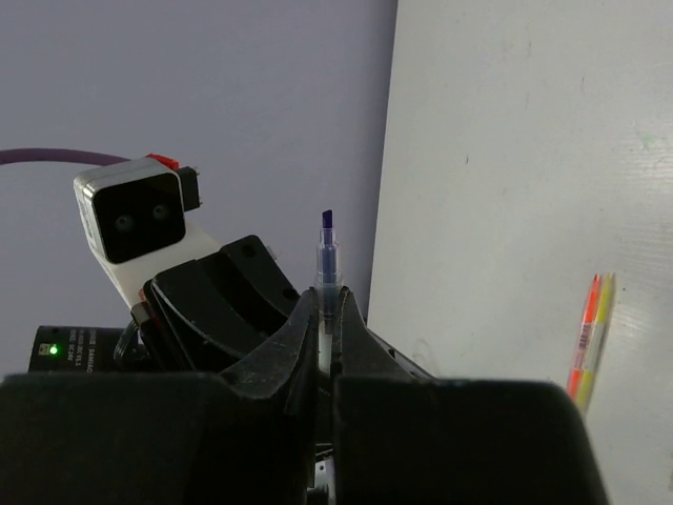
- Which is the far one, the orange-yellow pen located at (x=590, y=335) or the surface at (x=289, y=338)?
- The orange-yellow pen located at (x=590, y=335).
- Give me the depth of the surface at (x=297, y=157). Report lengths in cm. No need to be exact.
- 71 cm.
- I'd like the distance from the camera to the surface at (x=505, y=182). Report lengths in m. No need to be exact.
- 0.48 m.
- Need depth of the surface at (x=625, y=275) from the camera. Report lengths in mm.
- 357 mm.
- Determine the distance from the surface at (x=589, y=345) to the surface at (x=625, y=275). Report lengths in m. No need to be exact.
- 0.07 m.
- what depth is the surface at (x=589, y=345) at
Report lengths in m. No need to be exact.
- 0.38 m.
